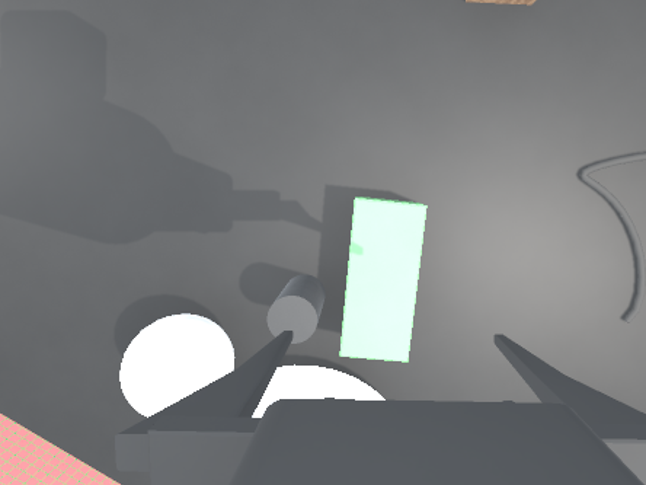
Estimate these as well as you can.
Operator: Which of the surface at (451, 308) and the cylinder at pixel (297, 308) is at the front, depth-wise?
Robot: The surface at (451, 308) and the cylinder at pixel (297, 308) differ in depth, and the closer of them is the cylinder at pixel (297, 308).
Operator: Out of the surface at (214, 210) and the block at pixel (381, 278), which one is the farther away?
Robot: Between the surface at (214, 210) and the block at pixel (381, 278), the more distant from the lens is the surface at (214, 210).
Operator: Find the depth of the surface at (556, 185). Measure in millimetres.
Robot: The surface at (556, 185) has a depth from the camera of 257 mm.
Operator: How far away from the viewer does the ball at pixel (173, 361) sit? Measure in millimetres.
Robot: The camera is separated from the ball at pixel (173, 361) by 238 mm.
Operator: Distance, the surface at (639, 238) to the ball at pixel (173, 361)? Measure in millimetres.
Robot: The distance separating the surface at (639, 238) and the ball at pixel (173, 361) is roughly 323 mm.
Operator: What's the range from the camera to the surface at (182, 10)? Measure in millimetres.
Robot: The estimated depth of the surface at (182, 10) from the camera is 267 mm.
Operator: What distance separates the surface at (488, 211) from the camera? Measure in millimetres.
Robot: From the lens, the surface at (488, 211) is about 265 mm away.
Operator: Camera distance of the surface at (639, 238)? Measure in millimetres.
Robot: Along the camera's viewing axis, the surface at (639, 238) is 252 mm out.
